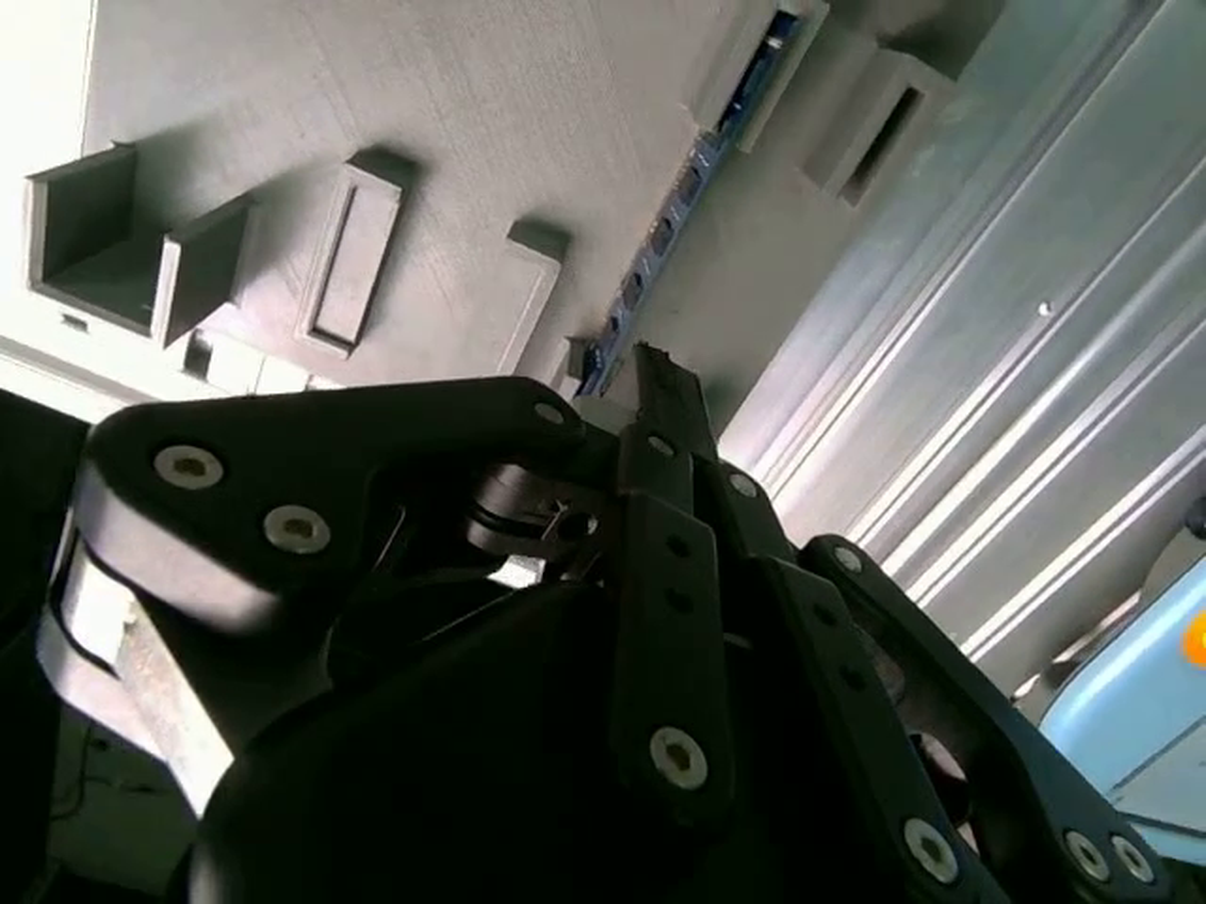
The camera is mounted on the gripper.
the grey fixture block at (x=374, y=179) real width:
18 mm
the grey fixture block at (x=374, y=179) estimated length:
60 mm
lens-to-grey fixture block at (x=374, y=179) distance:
199 mm
